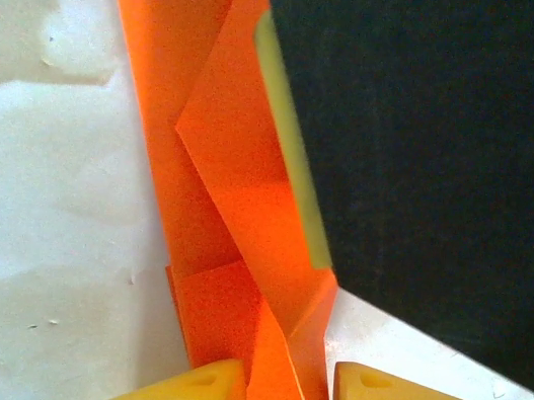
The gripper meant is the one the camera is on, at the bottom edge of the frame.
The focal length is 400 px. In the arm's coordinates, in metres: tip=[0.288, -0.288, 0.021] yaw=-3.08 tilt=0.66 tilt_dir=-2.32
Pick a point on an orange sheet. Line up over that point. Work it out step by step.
Orange sheet: at (253, 302)
Where the gripper would land: (289, 380)
Gap right in the image ≈ -0.007 m
Gap up in the image ≈ 0.018 m
Image right, in the arm's axes = (cos(yaw), sin(yaw)) = (cos(-3.08), sin(-3.08)) = (-0.998, -0.062)
Image up, in the arm's axes = (-sin(yaw), cos(yaw)) = (0.062, -0.998)
Move = gap right × image right + gap up × image up = -0.007 × (-0.998, -0.062) + 0.018 × (0.062, -0.998) = (0.008, -0.018) m
Goal = tip + move = (0.288, -0.288) + (0.008, -0.018) = (0.296, -0.306) m
Length of the move = √(0.008² + (-0.018)²) = 0.01970 m
Lined up before the move (within 0.02 m)? 0.01970 < 0.02, so yes
